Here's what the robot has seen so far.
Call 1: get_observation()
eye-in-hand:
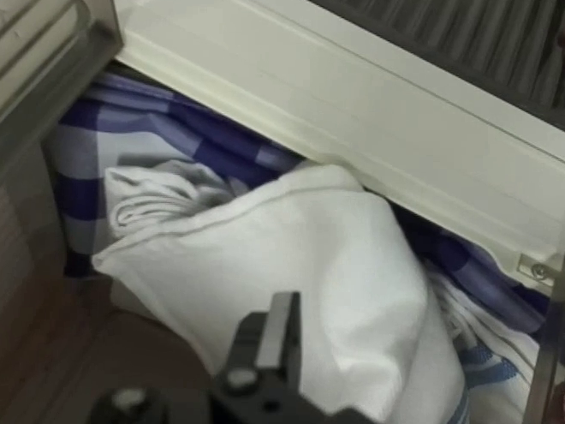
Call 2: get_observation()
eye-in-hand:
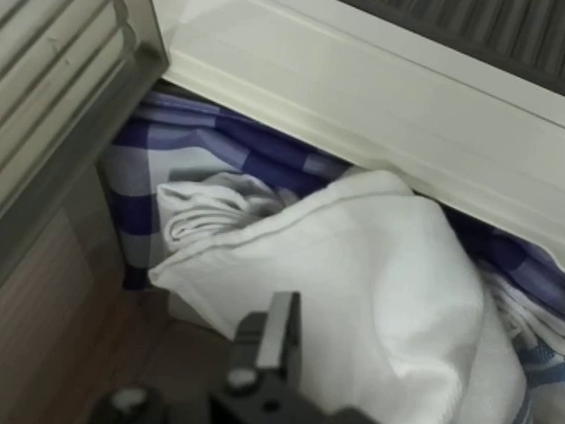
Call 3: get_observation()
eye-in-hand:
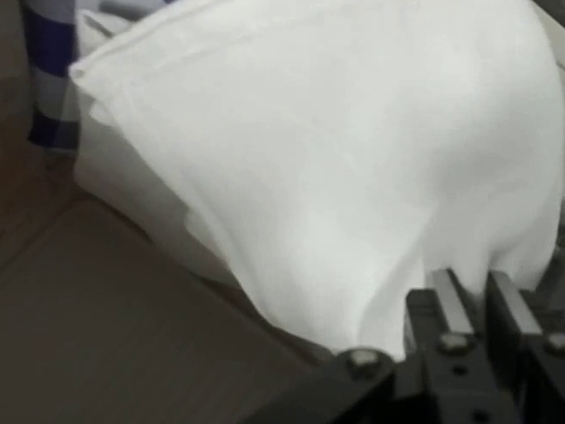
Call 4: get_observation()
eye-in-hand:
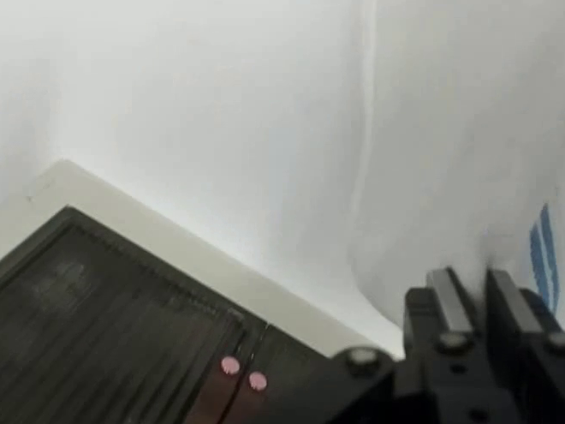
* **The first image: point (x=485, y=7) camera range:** 29.6 cm.
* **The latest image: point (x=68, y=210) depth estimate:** 54.8 cm.
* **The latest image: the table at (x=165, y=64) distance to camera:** 51.6 cm.
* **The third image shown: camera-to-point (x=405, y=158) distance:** 17.1 cm.
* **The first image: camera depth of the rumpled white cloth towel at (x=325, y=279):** 23.4 cm.
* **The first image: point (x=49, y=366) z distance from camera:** 47.1 cm.
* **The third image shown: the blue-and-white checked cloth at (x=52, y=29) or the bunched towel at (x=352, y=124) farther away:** The blue-and-white checked cloth.
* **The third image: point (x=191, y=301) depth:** 45.3 cm.
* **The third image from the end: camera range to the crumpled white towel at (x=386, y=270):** 22.9 cm.
